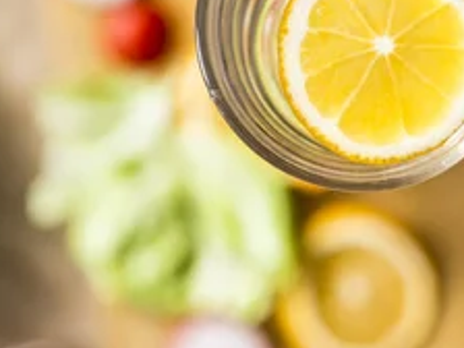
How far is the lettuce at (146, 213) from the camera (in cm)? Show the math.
Edge pixels: (28, 202), (292, 202)
True size ≈ 10.6 cm
Apparent size = 292 − 28 = 264 px
Focal length ≈ 1570 px
Distance from the camera = focal length × true size ÷ apparent size = 1570 × 10.6 ÷ 264 = 63.0 cm
